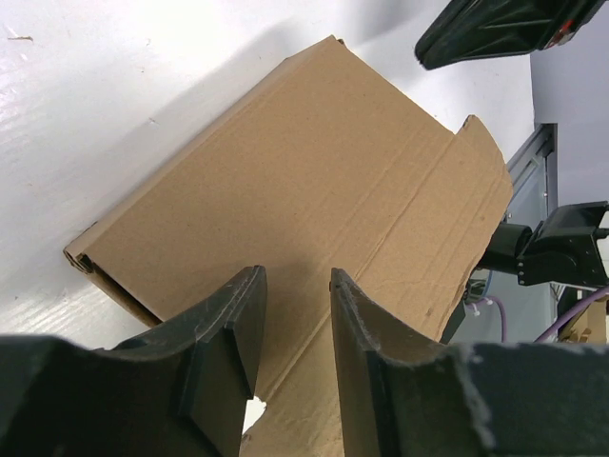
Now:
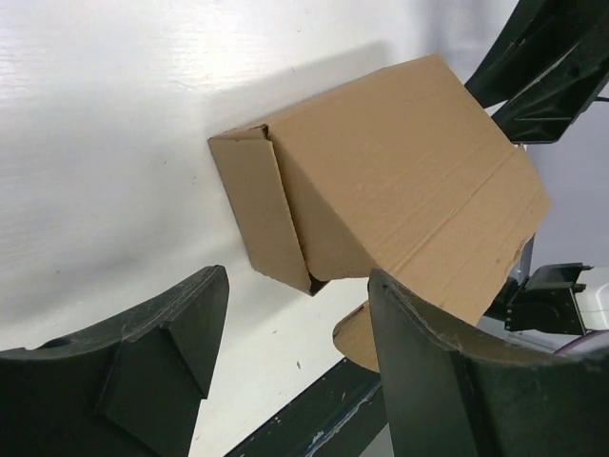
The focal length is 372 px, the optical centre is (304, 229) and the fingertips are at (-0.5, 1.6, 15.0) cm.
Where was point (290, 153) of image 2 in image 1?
[118, 281]
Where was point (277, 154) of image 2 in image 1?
[110, 279]
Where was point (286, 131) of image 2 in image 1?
[112, 251]
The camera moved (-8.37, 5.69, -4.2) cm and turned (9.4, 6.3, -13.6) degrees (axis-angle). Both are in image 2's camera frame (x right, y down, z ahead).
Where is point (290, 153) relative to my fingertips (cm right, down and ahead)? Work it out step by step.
Same point in image 1: (118, 281)
Lens distortion: small
With the camera's turn undone = (118, 281) rotated by (-9.4, -6.3, 13.6) degrees = (42, 295)
Shift in x = 42 - 290 = -248 px
Pixels from centre = 42 - 304 = -262 px
Depth = (focal length · move right - pixels from centre · move ahead) / shift = (372 · (-8.37) - (-262) · (-4.2)) / (-248) = (-3113.64 - 1100.4) / (-248) = -4214.04 / (-248) = 17.0 cm
Right of the camera = (x - centre x) · depth / focal length = (290 - 304) · 17.0 / 372 = -0.6 cm
Down from the camera = (y - centre y) · depth / focal length = (153 - 229) · 17.0 / 372 = -3.5 cm
Offset = (right, down, depth) - fingertips = (-0.6, -3.5, 17.0) - (-0.5, 1.6, 15.0) = (-0.1, -5.1, 2.0) cm
If I closed now, would that point be between the fingertips? no
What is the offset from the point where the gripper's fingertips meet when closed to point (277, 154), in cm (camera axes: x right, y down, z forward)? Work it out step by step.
Same point in image 1: (110, 279)
Lens distortion: small
With the camera's turn undone = (110, 279) rotated by (-9.4, -6.3, 13.6) degrees = (34, 291)
Shift in x = 34 - 277 = -243 px
Pixels from centre = 34 - 304 = -270 px
Depth = (focal length · move right - pixels from centre · move ahead) / shift = (372 · (-8.37) - (-270) · (-4.2)) / (-243) = (-3113.64 - 1134) / (-243) = -4247.64 / (-243) = 17.5 cm
Right of the camera = (x - centre x) · depth / focal length = (277 - 304) · 17.5 / 372 = -1.3 cm
Down from the camera = (y - centre y) · depth / focal length = (154 - 229) · 17.5 / 372 = -3.5 cm
Offset = (right, down, depth) - fingertips = (-1.3, -3.5, 17.5) - (-0.5, 1.6, 15.0) = (-0.8, -5.1, 2.5) cm
If I closed now, would that point be between the fingertips? no
